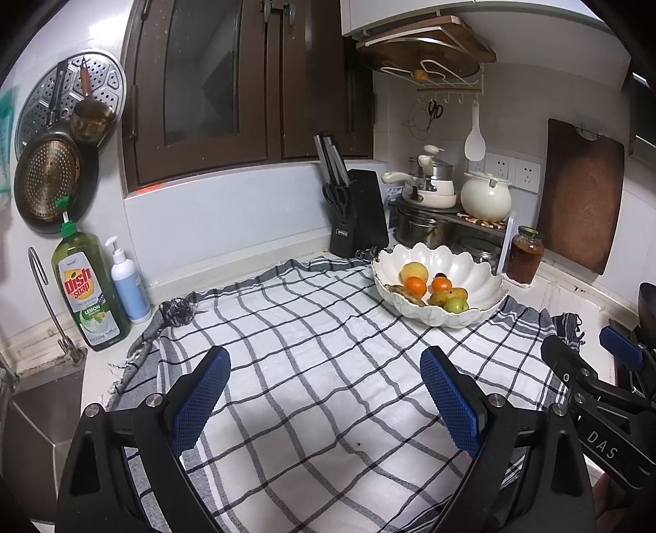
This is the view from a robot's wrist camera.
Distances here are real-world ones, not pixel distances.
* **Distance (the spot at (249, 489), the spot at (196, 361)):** 0.230 meters
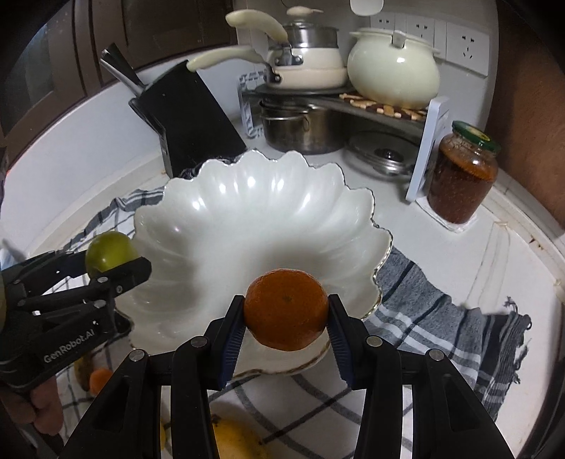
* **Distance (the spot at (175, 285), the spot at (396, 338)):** 0.246 meters
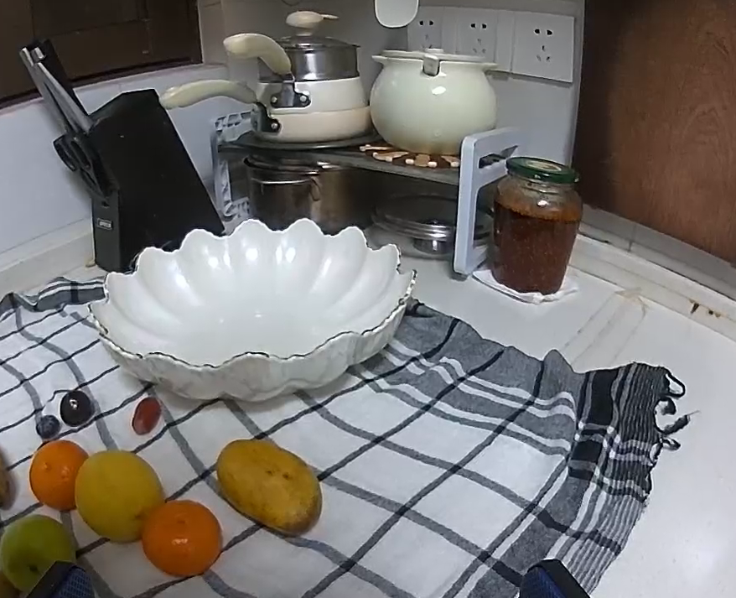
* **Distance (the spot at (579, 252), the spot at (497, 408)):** 0.370 meters
